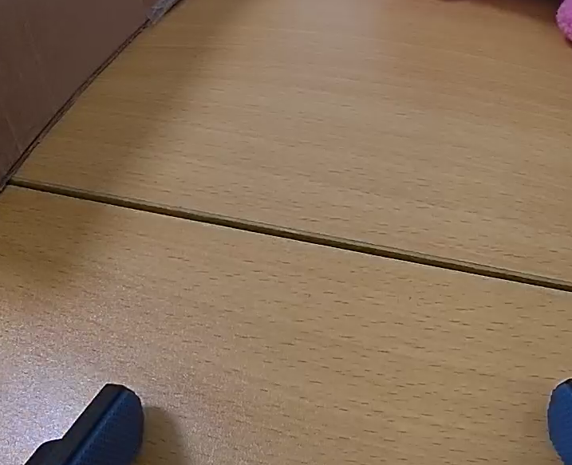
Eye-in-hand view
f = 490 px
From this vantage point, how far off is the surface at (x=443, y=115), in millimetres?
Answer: The camera is 162 millimetres from the surface at (x=443, y=115).
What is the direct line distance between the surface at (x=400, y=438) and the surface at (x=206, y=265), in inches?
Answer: My estimate is 2.7 inches.
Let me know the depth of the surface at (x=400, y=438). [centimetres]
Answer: It's 9.9 centimetres away.
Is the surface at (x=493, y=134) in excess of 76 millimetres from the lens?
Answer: yes
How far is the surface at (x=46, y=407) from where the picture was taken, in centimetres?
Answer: Approximately 11.3 centimetres.
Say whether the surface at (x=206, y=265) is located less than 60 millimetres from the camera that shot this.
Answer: no
